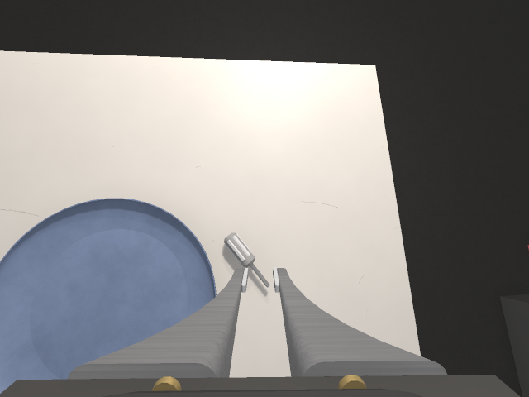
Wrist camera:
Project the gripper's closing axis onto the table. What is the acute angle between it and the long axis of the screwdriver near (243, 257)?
About 50 degrees

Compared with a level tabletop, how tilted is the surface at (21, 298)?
About 12 degrees

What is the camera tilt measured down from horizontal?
About 78 degrees

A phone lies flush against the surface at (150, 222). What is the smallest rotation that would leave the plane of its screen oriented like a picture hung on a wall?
About 76 degrees

